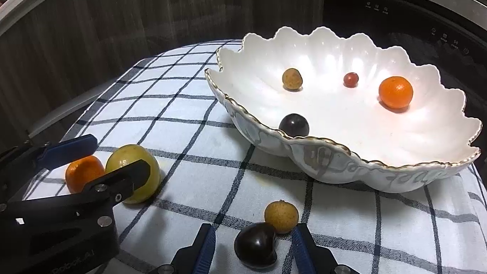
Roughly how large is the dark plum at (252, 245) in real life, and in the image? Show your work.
Real span: about 2.5 cm
Opposite edges: (233, 246), (275, 245)
Span in pixels = sqrt((275 - 233)^2 + (246 - 245)^2) = 42 px
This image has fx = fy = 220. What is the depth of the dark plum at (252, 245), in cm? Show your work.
Depth = focal length * real span / span in pixels = 220 * 2.5 / 42 = 13.1 cm
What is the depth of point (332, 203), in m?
0.161
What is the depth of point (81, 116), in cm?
25.5
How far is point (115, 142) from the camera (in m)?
0.219
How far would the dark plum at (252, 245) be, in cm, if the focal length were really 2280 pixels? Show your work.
Depth = focal length * real span / span in pixels = 2280 * 2.5 / 42 = 135.7 cm
